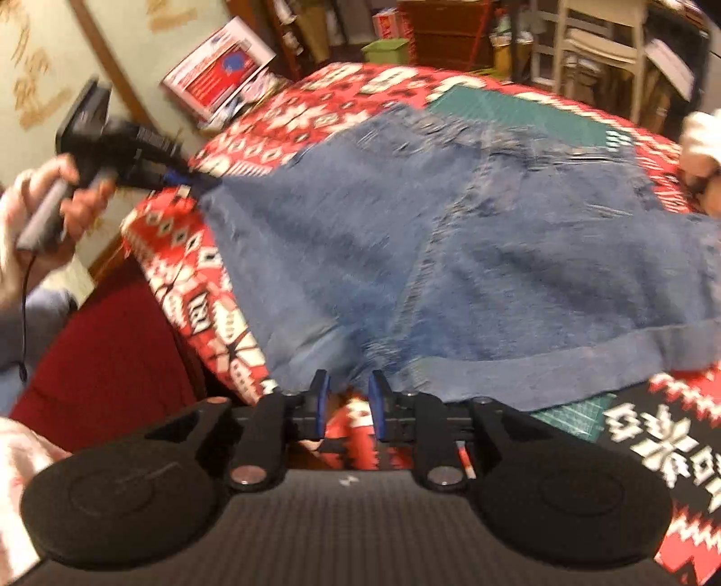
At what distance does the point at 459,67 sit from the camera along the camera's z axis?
1473 mm

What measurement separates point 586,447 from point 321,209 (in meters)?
0.322

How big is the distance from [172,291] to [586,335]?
1.341 feet

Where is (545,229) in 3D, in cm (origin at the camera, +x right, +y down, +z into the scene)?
(18.0, -6.1, 26.0)

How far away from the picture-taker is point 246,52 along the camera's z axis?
135.6 cm

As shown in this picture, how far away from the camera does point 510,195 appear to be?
0.949ft

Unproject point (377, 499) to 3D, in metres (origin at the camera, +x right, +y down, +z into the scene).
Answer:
(0.006, 0.036, 0.051)

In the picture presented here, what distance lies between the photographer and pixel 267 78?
144.6 cm

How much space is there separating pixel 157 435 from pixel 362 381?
17.7 cm

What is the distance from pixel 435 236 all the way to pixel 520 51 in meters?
1.700

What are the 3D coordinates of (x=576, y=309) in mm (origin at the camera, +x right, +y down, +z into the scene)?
(183, 10, 220)

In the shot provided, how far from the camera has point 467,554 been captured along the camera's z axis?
3.6 centimetres

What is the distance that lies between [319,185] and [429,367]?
23.9cm

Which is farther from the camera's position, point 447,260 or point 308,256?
point 308,256

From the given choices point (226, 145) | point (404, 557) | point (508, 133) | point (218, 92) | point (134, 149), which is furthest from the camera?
point (218, 92)

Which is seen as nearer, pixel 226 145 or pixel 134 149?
pixel 134 149

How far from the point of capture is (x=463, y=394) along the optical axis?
0.211 m

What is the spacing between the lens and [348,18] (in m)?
1.908

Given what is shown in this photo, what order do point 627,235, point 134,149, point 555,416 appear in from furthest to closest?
point 134,149
point 627,235
point 555,416

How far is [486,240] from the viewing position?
0.273 metres

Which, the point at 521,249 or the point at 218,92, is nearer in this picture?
the point at 521,249

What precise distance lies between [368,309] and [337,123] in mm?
353

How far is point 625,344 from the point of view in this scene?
193 mm
